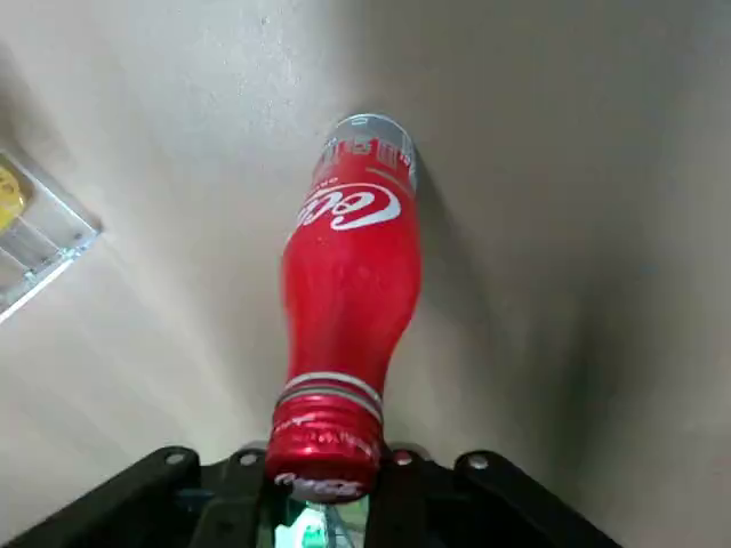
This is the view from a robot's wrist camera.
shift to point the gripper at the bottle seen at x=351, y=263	Right by 0.3 cm; up by 5.8 cm.
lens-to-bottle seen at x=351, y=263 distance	13.7 cm.
